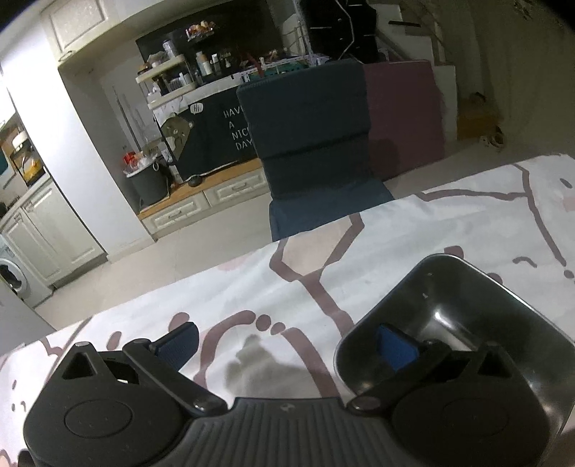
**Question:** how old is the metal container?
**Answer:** Can't tell from the photo.

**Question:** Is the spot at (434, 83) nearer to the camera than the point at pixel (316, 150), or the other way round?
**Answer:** the point at pixel (316, 150)

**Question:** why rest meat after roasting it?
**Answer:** Resting lets the juices settle, so less runs out when you slice it.

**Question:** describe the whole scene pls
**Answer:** Black gripper fingers reach over a table covered in a white and brown animal-style print, with one finger at the rim of a metal container. A dark chair stands at the far side of the table. Behind it are a pale floor, white cabinets and drawers, and a wooden counter with assorted items.

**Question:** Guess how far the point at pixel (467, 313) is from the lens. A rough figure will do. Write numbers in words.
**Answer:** one hundred fifty-two millimetres

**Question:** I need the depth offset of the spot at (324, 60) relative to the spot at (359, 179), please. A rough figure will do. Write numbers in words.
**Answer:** three hundred forty-nine millimetres

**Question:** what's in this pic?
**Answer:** A metal container on a table with a brown and white patterned covering, black gripper fingers in front, and a chair and cabinets behind.

